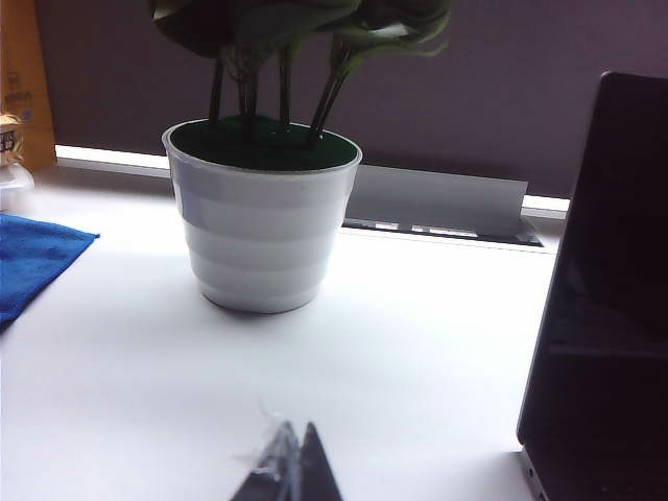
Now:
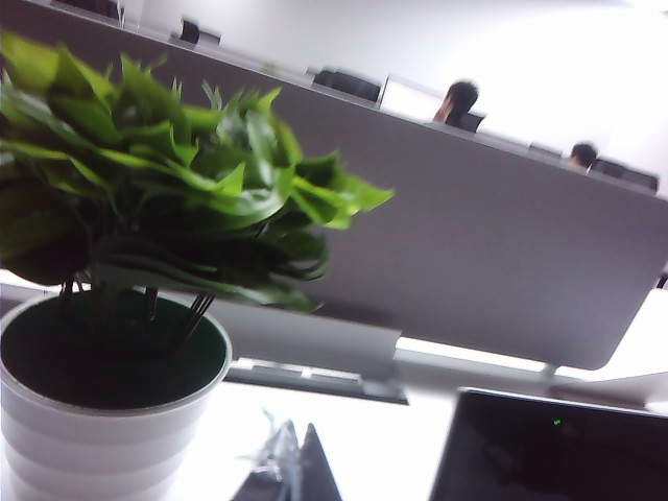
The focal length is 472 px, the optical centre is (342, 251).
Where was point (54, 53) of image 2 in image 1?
out of view
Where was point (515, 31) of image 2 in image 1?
out of view
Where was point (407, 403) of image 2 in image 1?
[541, 245]
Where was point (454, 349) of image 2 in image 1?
hidden
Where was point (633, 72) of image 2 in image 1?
out of view
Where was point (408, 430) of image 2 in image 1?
[544, 261]
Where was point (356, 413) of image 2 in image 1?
[487, 249]
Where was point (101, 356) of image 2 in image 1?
[251, 156]
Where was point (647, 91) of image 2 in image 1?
out of view
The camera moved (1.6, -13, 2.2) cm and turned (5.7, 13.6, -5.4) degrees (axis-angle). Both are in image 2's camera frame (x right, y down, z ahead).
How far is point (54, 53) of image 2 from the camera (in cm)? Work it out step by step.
Same point in image 1: out of view, so can't triangulate
Depth by eye ~ 25.2 cm
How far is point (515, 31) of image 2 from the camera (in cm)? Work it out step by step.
Same point in image 1: out of view, so can't triangulate
Depth by eye ~ 354.8 cm
